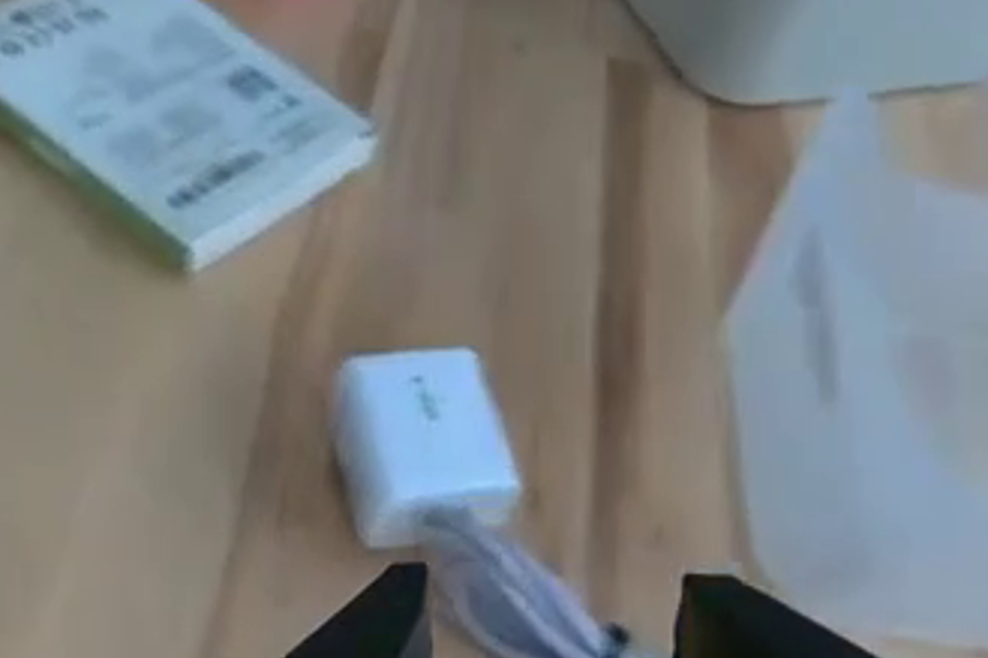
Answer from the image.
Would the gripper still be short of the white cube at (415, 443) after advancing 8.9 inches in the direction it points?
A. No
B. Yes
A
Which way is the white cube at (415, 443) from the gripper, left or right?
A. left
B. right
A
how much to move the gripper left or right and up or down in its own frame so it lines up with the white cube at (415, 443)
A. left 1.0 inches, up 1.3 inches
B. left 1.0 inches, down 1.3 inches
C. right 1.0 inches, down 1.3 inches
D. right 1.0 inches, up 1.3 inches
B
